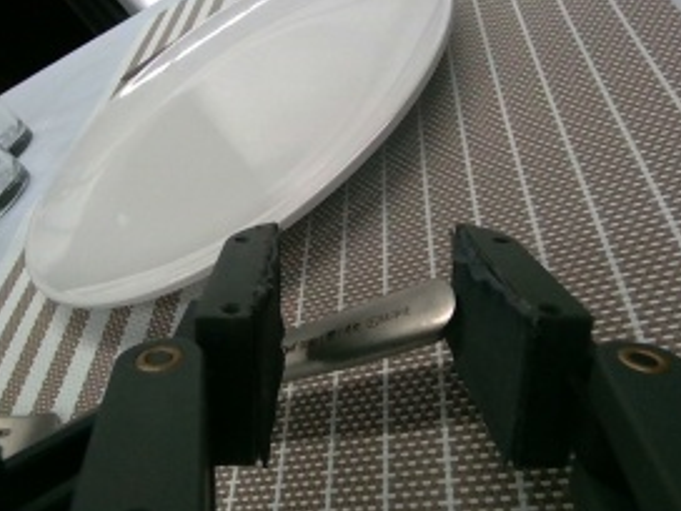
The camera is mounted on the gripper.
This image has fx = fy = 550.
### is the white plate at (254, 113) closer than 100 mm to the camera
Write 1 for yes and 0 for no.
0

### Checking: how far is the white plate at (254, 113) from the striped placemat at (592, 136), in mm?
139

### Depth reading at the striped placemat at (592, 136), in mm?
139

